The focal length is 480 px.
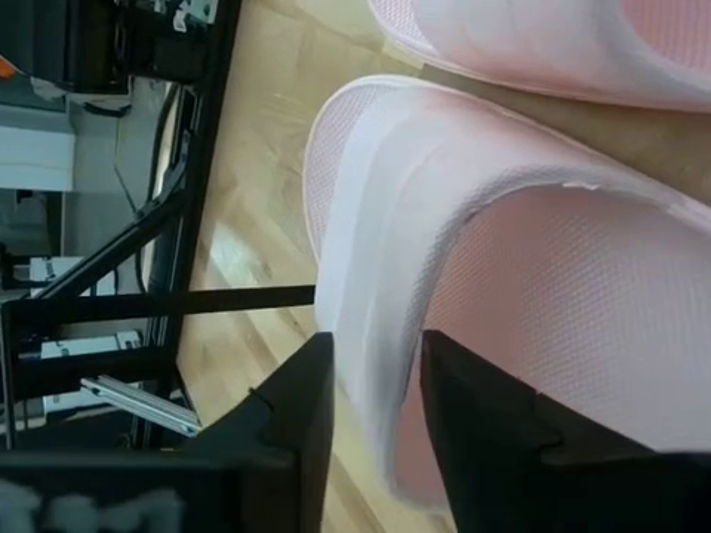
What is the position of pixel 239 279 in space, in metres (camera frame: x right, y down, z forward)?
(-0.107, 0.012, 0.432)

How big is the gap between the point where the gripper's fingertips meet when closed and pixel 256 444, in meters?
0.054

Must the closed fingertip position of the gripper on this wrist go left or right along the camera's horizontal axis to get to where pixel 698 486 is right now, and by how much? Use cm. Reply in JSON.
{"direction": "right", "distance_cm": 2.1}

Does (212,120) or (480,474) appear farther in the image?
(212,120)

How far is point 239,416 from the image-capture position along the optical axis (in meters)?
0.065

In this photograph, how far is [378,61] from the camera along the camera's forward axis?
10.78 inches

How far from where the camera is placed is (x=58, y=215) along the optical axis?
466.6cm

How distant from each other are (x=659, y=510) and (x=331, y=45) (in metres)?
0.318

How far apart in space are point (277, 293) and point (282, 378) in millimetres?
133

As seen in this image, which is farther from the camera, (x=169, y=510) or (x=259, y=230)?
(x=259, y=230)

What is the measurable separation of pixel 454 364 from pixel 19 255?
17.821 ft

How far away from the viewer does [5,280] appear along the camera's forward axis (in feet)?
13.842

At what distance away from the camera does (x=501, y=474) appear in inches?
2.60

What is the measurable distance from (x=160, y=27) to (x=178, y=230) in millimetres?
195

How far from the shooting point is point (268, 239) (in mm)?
383

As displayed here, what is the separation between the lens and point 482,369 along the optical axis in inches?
3.31

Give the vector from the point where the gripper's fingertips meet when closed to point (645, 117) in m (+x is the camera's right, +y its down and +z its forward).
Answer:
(0.090, -0.068, 0.050)

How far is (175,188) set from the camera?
1.559 feet

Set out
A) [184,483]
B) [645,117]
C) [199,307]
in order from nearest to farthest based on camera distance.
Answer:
[184,483]
[645,117]
[199,307]

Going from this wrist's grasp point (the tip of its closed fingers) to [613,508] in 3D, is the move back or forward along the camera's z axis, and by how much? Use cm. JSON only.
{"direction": "back", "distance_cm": 6.5}

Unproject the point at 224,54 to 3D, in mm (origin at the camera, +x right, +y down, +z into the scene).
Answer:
(-119, -192, 424)

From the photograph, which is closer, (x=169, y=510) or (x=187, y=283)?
(x=169, y=510)

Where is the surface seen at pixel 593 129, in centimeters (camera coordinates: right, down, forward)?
(8.4, -4.8, 17.3)

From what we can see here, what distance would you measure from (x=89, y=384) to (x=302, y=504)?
56.4 centimetres

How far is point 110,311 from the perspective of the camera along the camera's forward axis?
0.169 metres

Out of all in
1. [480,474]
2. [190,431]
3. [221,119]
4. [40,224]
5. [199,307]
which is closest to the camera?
[480,474]

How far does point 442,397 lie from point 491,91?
0.153 meters
